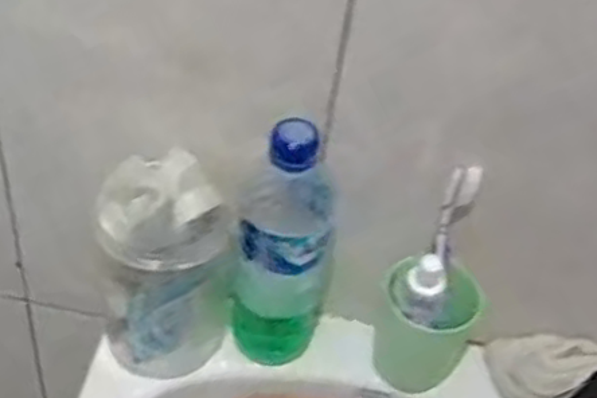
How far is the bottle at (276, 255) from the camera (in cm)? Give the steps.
Endpoints: (294, 116), (276, 365)
Actual span ~ 18.2 cm
Apparent span = sqrt((294 - 276)**2 + (365 - 116)**2) = 250 px
Focal length ~ 840 px
Distance = focal length * actual span / apparent span = 840 * 18.2 / 250 = 61.2 cm
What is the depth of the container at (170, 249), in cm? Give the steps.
Endpoints: (138, 155), (167, 378)
Actual span ~ 16.8 cm
Apparent span = sqrt((167 - 138)**2 + (378 - 155)**2) = 225 px
Distance = focal length * actual span / apparent span = 840 * 16.8 / 225 = 62.7 cm
